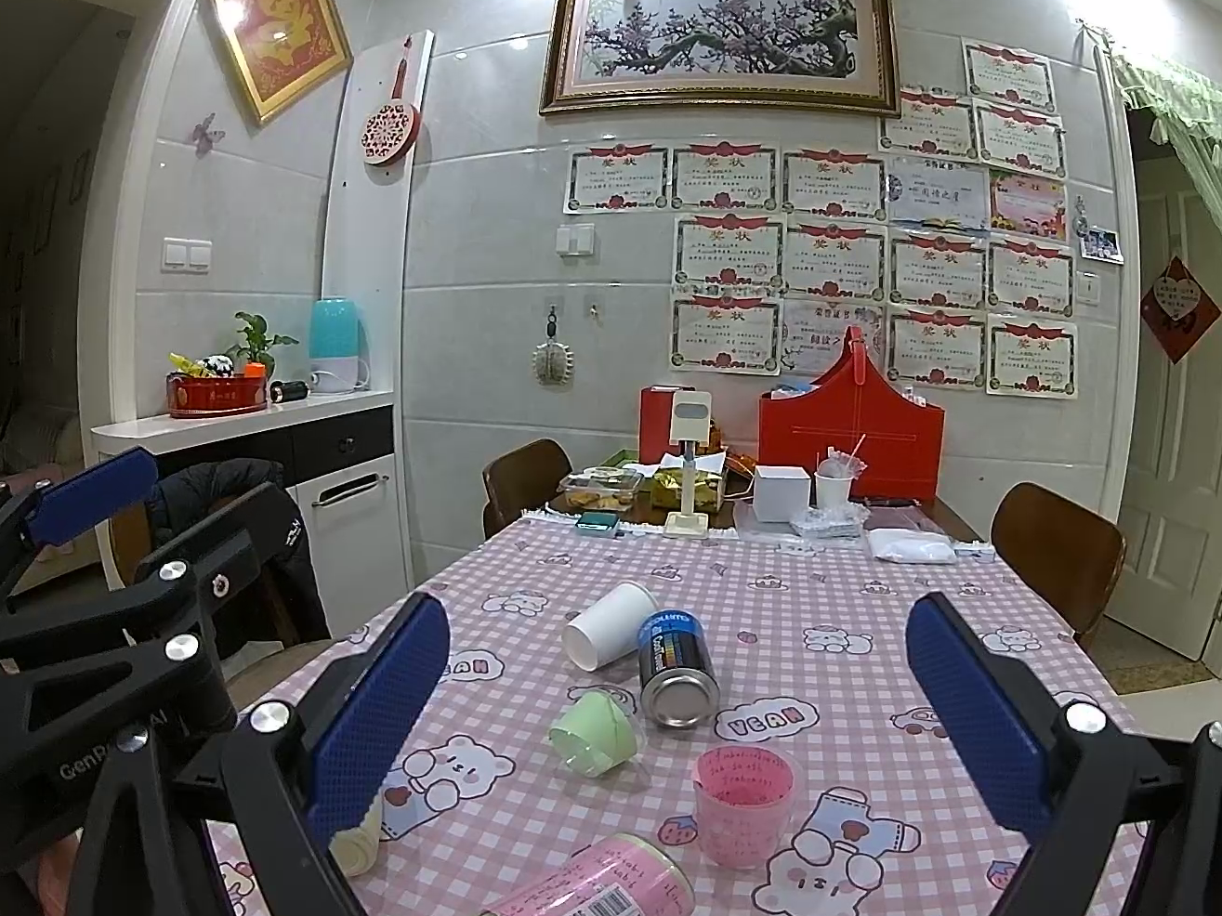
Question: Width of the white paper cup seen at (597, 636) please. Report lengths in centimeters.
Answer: 6.0 cm

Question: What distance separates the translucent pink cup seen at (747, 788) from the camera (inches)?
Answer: 13.2 in

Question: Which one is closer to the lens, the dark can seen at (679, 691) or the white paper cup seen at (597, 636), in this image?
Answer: the dark can

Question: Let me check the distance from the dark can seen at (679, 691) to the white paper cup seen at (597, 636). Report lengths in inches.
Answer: 4.6 in

